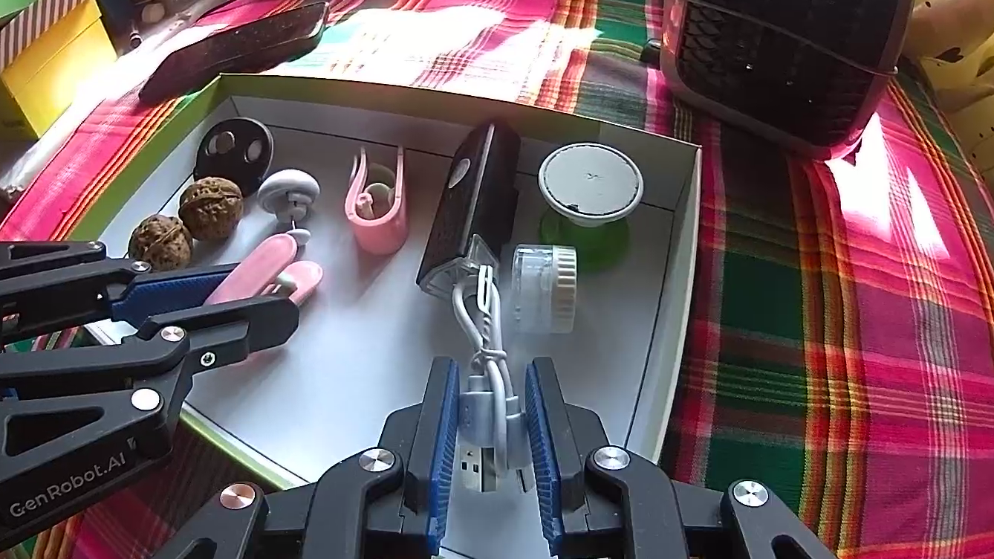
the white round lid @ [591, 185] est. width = 3.4 cm
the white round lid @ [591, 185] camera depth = 14.0 cm
